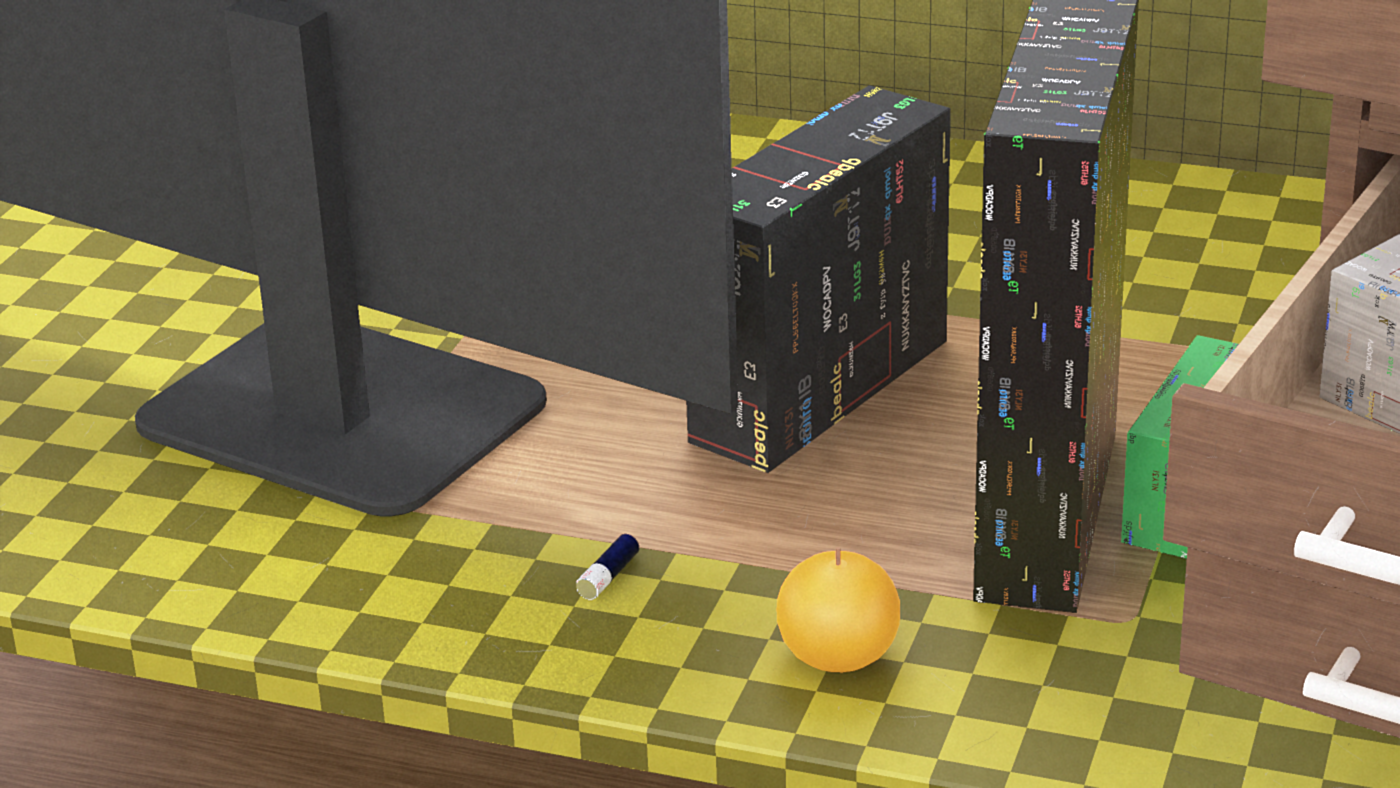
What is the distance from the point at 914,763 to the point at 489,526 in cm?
32.9

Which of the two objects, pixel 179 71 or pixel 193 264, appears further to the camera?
pixel 193 264

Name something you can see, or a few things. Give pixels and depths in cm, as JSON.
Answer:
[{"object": "monitor", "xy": [395, 206], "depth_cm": 161.6}]

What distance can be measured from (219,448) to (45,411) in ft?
0.459

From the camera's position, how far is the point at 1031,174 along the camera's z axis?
1.393 m

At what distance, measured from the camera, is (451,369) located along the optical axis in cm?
175.7

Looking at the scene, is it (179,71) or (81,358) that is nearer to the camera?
(179,71)

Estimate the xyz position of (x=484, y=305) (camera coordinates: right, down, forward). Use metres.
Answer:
(-0.126, -0.052, 1.614)

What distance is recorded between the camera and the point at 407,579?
1.572 meters

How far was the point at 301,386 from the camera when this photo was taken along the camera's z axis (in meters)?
1.693

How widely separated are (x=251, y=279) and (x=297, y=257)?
26.0 cm

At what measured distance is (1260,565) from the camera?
1197mm

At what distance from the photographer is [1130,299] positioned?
6.002 feet

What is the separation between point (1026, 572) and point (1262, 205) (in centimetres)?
53.0

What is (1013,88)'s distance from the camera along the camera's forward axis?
143.4 cm

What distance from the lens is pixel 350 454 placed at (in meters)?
1.671

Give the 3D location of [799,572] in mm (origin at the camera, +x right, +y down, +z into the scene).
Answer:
(53, 95, 1467)

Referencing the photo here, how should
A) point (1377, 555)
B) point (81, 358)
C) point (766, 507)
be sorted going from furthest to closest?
point (81, 358) > point (766, 507) > point (1377, 555)
